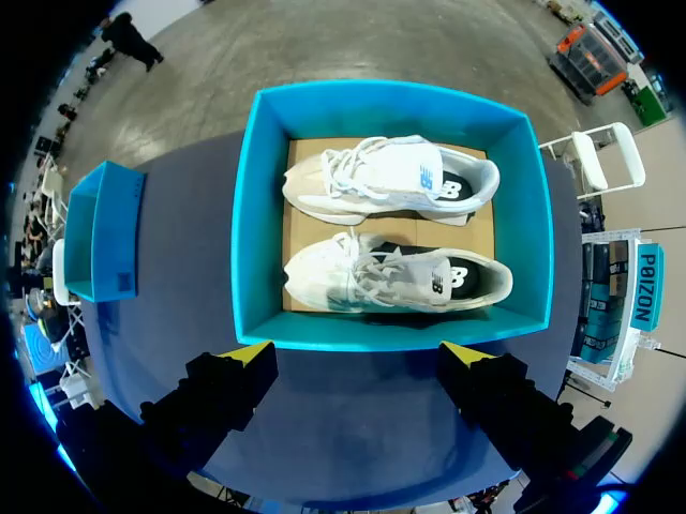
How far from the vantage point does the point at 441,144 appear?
33.5 cm

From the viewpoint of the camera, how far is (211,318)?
13.45 inches

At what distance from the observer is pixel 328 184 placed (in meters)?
0.250

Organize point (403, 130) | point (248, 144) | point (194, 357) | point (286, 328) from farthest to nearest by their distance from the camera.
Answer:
point (194, 357), point (403, 130), point (286, 328), point (248, 144)

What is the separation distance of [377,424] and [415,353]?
0.538 ft

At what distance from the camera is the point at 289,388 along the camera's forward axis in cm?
34.3

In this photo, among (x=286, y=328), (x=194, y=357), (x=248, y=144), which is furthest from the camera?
(x=194, y=357)

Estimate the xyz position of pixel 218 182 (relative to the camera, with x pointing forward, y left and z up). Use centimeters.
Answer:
(33.9, 25.8, 14.9)

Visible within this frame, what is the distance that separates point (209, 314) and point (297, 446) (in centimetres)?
32.3

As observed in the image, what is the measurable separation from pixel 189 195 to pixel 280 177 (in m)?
0.219

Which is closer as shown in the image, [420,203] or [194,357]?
[420,203]

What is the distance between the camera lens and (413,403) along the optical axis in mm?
345

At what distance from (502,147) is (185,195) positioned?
58.7 cm

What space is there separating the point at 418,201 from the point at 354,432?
41.3 cm

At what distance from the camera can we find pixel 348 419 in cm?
34.4

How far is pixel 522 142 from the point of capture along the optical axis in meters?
0.227

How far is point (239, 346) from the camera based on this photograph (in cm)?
34.2

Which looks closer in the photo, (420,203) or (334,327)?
(420,203)

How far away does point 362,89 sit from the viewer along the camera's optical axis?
0.212 meters

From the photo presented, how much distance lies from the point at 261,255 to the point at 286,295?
10.1 cm

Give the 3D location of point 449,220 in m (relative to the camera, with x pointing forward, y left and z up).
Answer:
(0.320, -0.140, 0.066)

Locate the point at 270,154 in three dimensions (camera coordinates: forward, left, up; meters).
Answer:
(0.262, 0.117, 0.146)
